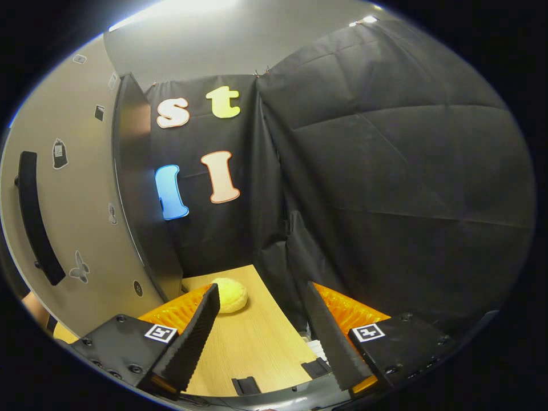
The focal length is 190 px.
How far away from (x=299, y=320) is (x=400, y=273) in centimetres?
76.1

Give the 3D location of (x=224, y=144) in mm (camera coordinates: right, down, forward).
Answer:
(-268, -387, 934)

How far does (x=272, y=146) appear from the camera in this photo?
98.6 centimetres

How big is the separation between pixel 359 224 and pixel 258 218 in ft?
1.879

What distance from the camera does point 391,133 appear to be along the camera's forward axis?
0.438 meters

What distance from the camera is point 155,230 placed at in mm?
473

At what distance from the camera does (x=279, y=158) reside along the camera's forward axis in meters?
0.975

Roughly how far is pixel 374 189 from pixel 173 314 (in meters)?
0.610

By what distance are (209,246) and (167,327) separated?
923 mm

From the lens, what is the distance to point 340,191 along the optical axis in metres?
0.653

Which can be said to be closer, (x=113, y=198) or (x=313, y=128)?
(x=113, y=198)

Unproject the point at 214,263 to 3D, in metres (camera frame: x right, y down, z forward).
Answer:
(-0.329, 0.366, 0.933)

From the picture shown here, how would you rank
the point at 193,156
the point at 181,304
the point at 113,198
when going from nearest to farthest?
the point at 181,304 < the point at 113,198 < the point at 193,156

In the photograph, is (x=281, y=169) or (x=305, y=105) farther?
(x=281, y=169)

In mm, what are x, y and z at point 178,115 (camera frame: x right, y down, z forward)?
(-527, -585, 818)

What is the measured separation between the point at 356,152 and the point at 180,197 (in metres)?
0.795

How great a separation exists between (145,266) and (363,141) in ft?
2.482

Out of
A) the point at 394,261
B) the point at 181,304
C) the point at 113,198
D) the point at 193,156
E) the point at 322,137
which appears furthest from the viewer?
the point at 193,156

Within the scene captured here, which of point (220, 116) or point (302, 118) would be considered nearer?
point (302, 118)

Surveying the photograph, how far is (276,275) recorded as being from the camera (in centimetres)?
99.4

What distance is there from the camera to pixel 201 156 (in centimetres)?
88.7

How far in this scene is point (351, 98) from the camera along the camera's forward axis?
1.661 feet

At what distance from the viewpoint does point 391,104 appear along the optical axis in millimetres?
400
